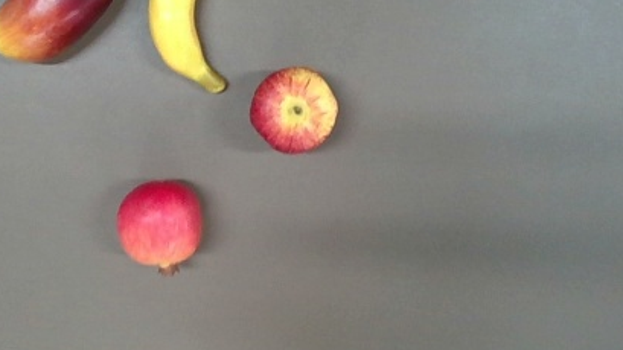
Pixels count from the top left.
If every pixel's x is replaced by the image width minus x, which side of the crowned red fruit seen at x=157, y=219 does the apple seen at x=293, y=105 land on, right or left? left
To move the apple onto the spot of the crowned red fruit seen at x=157, y=219 by the shortest path, which way does it go in the image, right or left? left
If paint floods the photo upward from the bottom, does the crowned red fruit seen at x=157, y=219 stay clear of it longer than the apple? no
Treating the image as a 2D array with row 0 at the bottom, is the apple in a lower-numbered row than the crowned red fruit seen at x=157, y=219? no
